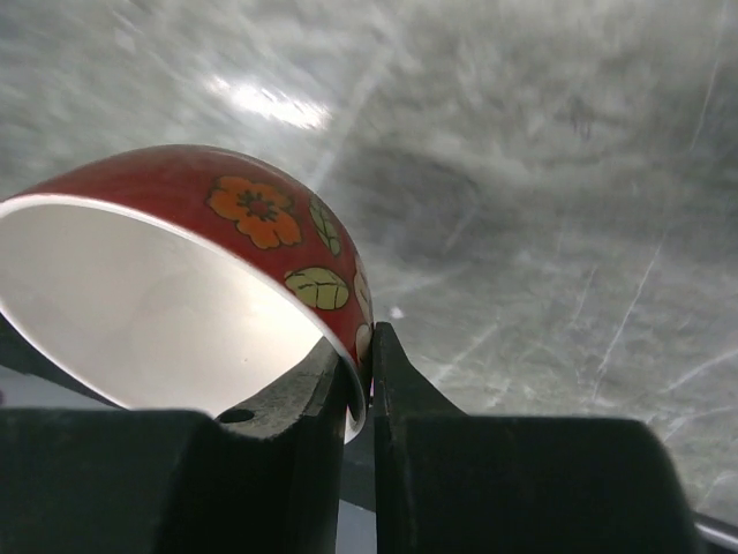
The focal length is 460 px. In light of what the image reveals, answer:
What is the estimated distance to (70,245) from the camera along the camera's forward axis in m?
0.14

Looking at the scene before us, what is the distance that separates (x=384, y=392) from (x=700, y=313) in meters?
0.20

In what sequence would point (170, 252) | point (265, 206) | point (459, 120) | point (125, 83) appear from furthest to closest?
point (125, 83) → point (459, 120) → point (170, 252) → point (265, 206)

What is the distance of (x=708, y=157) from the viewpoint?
7.21 inches

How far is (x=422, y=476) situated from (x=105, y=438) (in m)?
0.02

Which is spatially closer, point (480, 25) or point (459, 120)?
point (480, 25)

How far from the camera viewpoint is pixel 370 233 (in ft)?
0.81

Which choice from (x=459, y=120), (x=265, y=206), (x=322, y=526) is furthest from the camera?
(x=459, y=120)

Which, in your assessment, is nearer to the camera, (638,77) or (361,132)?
(638,77)

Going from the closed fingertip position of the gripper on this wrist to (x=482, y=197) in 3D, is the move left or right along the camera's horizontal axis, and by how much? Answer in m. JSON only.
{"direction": "right", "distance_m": 0.056}

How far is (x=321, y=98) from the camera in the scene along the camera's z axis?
0.22 meters

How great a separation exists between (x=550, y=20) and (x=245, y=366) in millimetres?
181

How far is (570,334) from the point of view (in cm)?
24.0

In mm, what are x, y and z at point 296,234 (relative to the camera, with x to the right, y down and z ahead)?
(-19, -9, 107)

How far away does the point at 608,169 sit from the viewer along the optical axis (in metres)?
0.20

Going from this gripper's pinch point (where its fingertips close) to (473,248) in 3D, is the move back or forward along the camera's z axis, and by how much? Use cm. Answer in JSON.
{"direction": "forward", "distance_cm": 8.4}

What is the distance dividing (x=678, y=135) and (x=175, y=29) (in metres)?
0.24

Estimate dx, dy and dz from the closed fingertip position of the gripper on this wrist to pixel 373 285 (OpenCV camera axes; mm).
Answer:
(2, -12, 114)

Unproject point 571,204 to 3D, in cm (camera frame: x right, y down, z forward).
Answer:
(8.9, -3.2, 20.8)

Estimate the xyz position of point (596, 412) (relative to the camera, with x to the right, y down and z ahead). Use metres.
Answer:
(0.126, 0.079, 0.259)

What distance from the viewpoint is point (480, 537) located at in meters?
0.03

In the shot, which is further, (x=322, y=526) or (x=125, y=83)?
(x=125, y=83)

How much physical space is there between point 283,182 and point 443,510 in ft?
0.34

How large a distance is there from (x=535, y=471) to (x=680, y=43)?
0.652ft

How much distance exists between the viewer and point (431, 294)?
0.25 metres

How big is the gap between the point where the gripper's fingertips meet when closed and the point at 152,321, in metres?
0.08

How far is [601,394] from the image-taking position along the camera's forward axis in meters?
0.25
